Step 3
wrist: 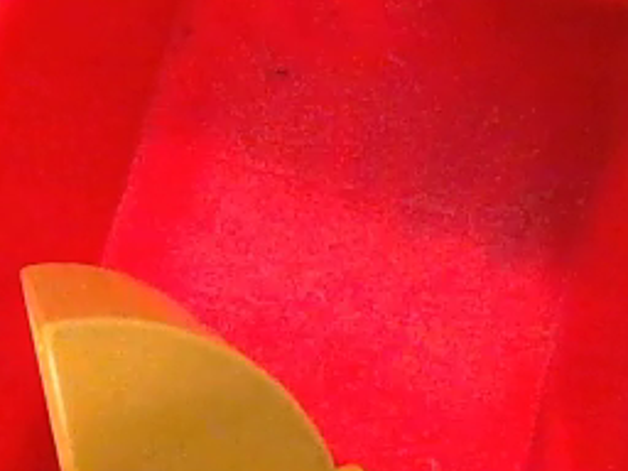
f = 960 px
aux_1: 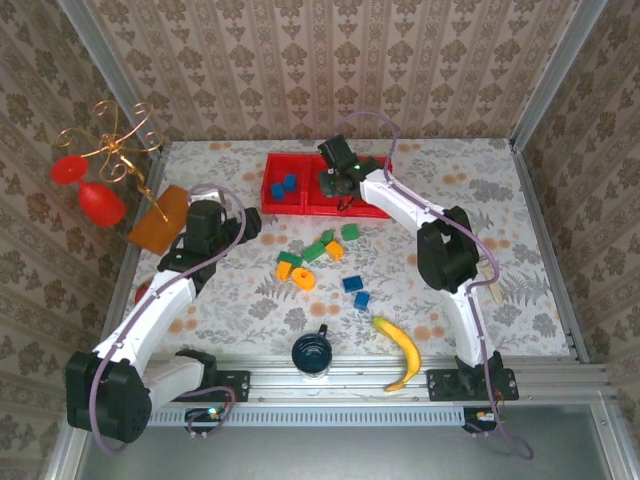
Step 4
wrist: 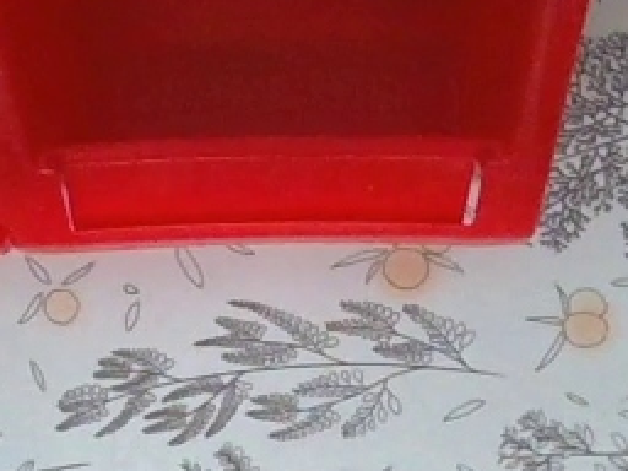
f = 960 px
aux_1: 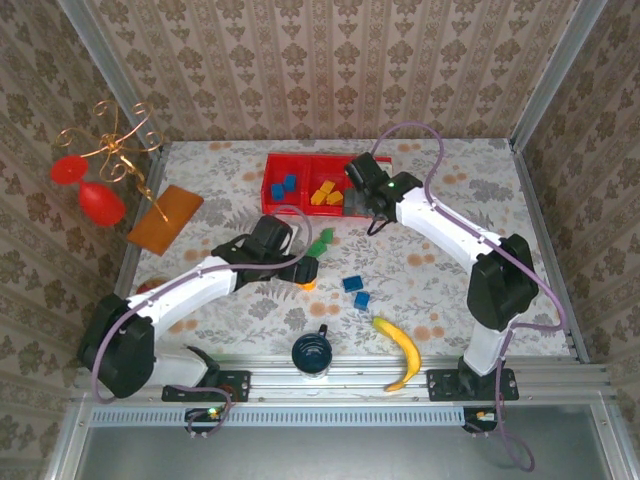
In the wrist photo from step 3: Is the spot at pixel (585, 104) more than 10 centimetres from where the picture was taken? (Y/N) Y
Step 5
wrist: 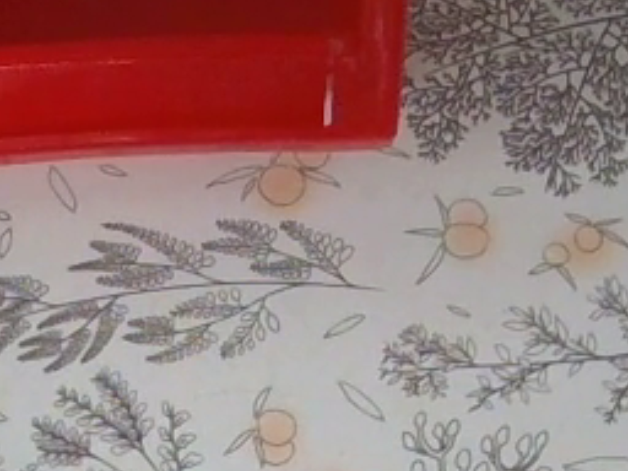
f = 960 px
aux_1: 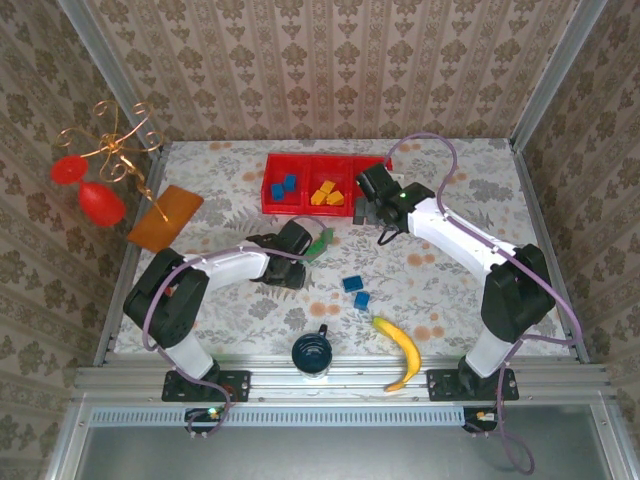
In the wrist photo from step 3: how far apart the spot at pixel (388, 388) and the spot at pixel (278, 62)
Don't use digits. Eight centimetres
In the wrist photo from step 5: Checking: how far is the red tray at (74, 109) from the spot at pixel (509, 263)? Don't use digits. Eleven centimetres
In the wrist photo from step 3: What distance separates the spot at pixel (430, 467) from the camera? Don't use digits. Twenty centimetres
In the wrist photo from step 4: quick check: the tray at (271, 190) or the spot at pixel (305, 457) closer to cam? The tray at (271, 190)
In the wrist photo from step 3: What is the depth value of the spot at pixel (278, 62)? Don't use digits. Twenty-two centimetres
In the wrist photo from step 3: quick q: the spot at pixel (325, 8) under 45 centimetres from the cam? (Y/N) Y
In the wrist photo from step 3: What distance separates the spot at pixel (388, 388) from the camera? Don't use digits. Twenty centimetres
